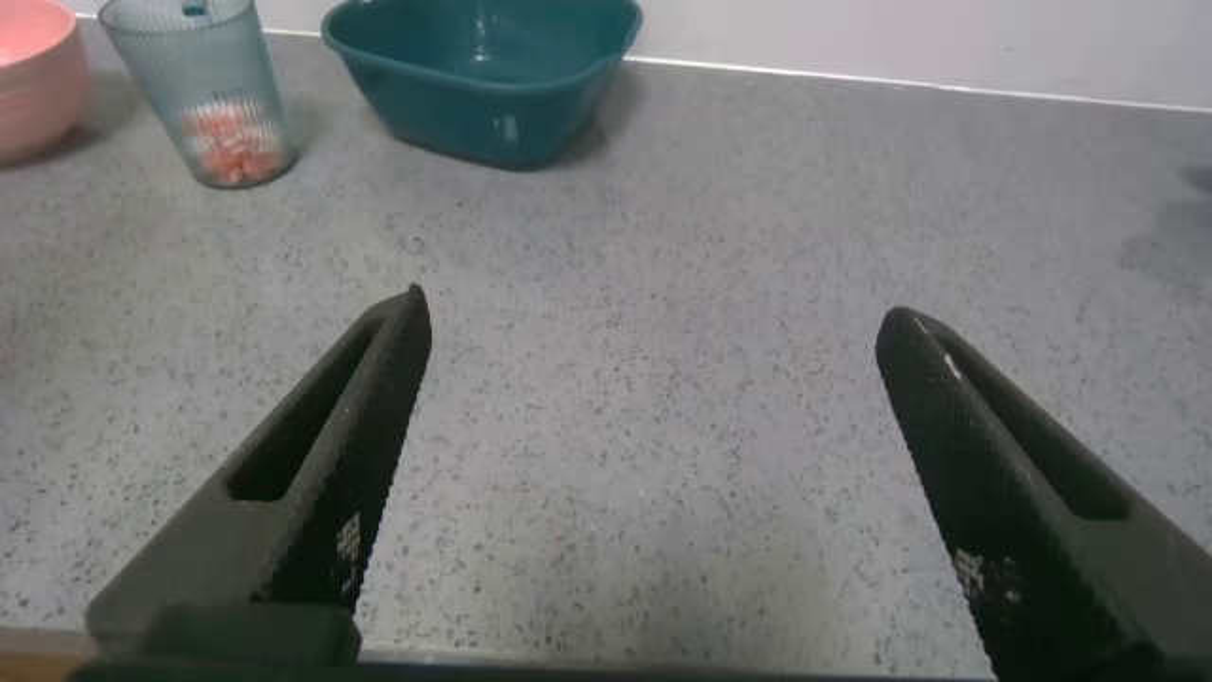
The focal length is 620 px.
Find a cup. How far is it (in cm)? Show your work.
Location: (201, 86)
Endpoints: (148, 103), (271, 67)
Apparent span = √((271 − 148)² + (103 − 67)²) = 128 px
Physical span ≈ 7.6 cm
Depth = focal length × physical span ÷ apparent span = 620 × 7.6 ÷ 128 = 36.8 cm
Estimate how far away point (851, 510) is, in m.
0.293
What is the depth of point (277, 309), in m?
0.356
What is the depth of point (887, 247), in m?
0.433
